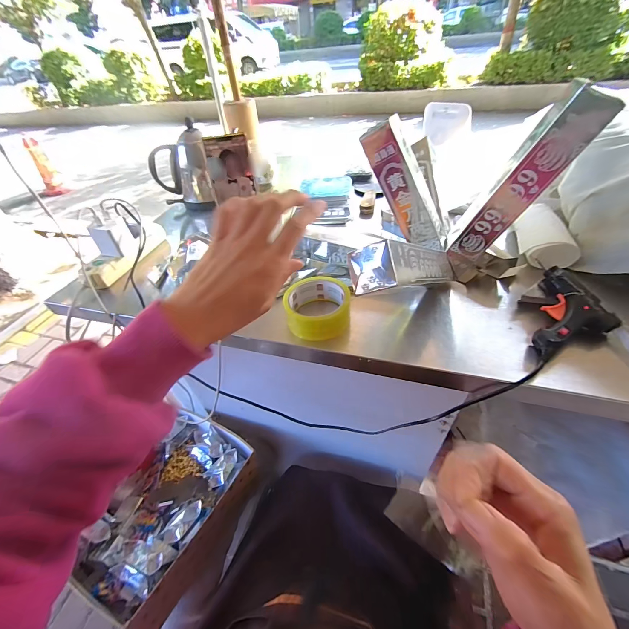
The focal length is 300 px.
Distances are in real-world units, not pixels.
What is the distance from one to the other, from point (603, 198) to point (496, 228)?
0.627ft

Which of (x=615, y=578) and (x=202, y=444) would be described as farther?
(x=615, y=578)

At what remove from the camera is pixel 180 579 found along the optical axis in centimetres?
48.3

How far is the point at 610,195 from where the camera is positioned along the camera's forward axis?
1.335ft

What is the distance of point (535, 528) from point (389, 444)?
62.5 centimetres

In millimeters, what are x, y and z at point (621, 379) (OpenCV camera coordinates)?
(362, 76, 352)

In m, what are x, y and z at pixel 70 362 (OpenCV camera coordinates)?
(-0.176, 0.034, 0.216)

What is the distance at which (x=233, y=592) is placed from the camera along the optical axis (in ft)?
1.524

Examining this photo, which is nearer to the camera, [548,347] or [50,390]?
[50,390]

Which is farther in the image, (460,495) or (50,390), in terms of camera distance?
(50,390)

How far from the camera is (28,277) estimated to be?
186.4cm

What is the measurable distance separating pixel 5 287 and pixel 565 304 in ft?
8.286

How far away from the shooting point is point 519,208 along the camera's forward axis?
0.343 meters

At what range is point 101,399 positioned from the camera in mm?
208

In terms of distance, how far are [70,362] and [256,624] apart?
1.372 feet

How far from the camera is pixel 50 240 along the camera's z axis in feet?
7.006

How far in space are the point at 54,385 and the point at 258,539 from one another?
1.517 ft

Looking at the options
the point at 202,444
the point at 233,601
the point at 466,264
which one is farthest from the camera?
the point at 202,444

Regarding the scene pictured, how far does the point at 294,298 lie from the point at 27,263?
235.4 centimetres

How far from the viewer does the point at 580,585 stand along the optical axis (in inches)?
6.29

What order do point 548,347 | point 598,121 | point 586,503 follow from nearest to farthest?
1. point 598,121
2. point 548,347
3. point 586,503

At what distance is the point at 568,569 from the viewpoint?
16.3cm

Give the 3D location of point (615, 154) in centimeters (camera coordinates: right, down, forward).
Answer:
(42.1, -22.3, 41.8)
